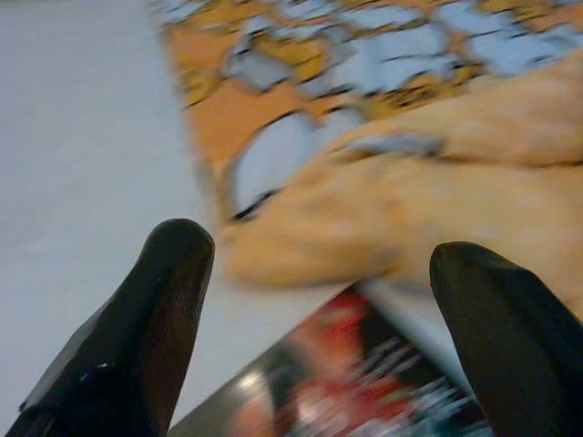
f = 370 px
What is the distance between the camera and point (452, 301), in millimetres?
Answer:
94 mm
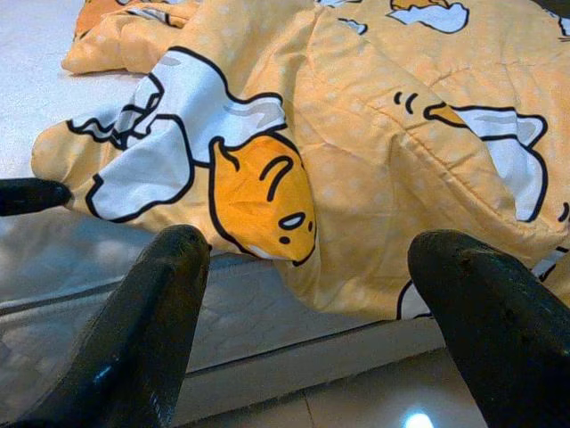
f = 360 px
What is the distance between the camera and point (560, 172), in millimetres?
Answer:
389 mm
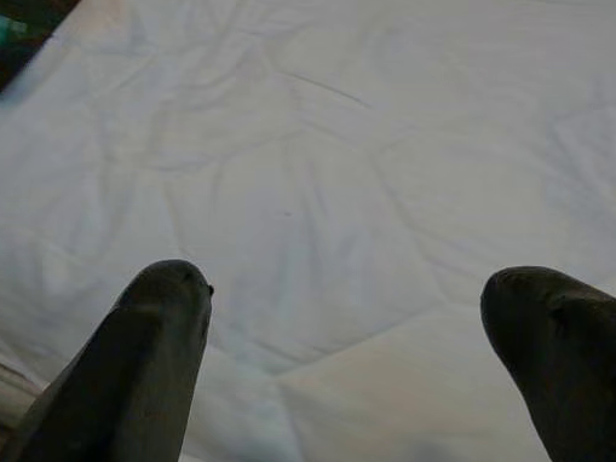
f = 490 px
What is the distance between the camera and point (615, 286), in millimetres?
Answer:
237 mm
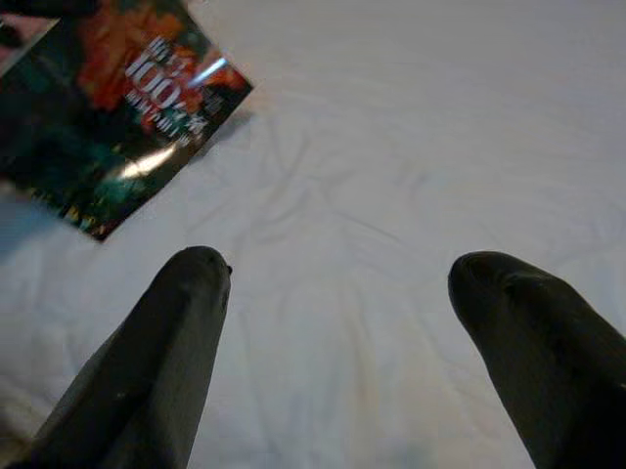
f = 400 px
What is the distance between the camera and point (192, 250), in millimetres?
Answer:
95 mm
